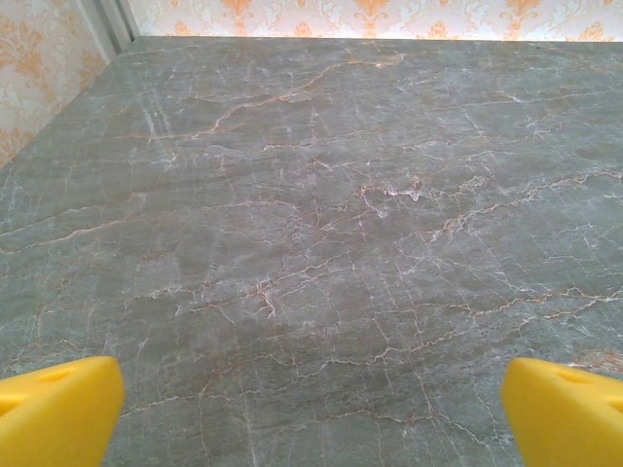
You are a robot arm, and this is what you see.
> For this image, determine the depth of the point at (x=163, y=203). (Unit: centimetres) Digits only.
24.5
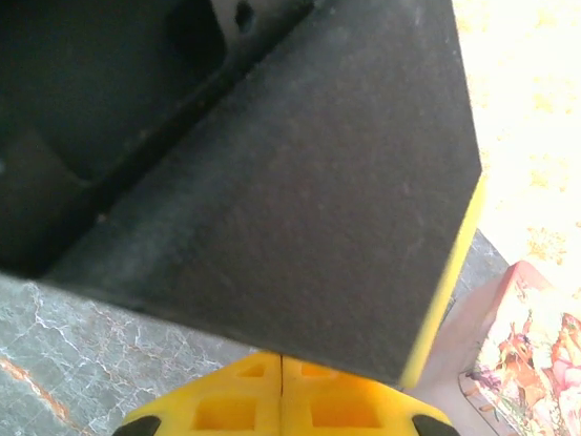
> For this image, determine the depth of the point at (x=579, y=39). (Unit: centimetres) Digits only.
45.4
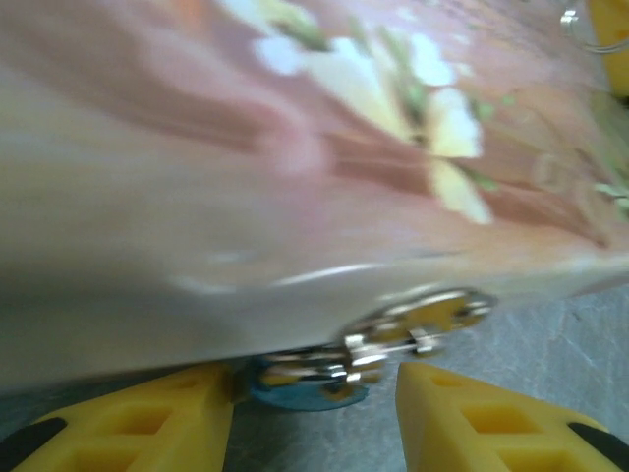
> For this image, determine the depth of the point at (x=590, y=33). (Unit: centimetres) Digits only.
8.4
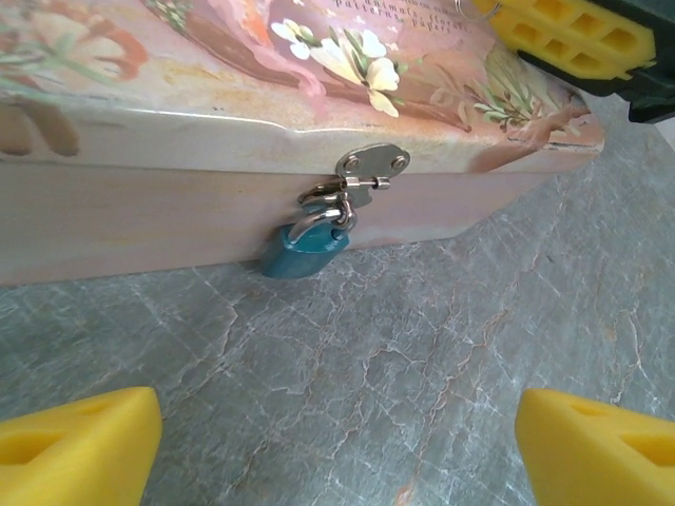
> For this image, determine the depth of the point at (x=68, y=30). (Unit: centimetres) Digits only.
7.2
